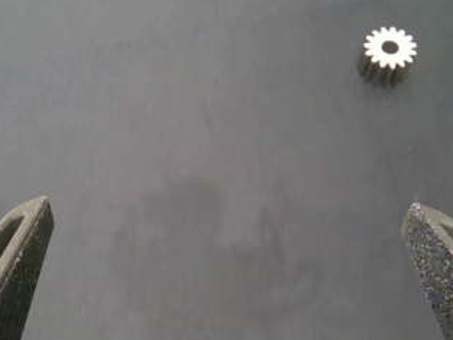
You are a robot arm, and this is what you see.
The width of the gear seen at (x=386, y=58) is 40 mm.
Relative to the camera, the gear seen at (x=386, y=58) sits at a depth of 386 mm.
